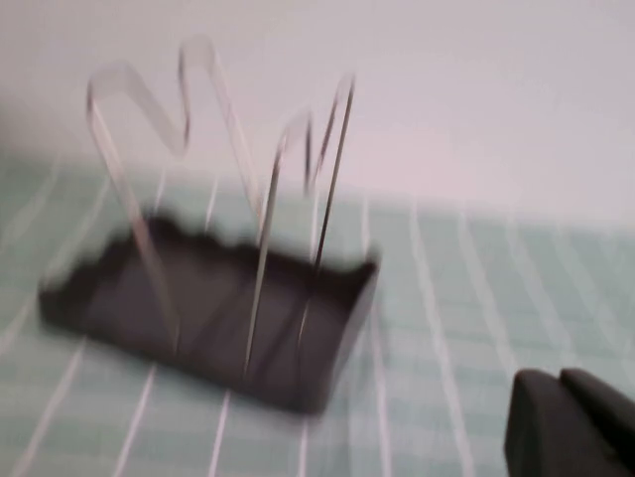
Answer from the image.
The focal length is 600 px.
* **3D dist the spot at pixel (449,259) to the spot at pixel (227,307) (meters):** 0.21
* **3D dist the spot at pixel (266,431) to the spot at pixel (615,294) (meters):** 0.34
* **3D dist the spot at pixel (611,101) to the spot at pixel (299,259) (meters):** 0.32
* **camera range to the spot at pixel (299,259) (meters):** 0.50
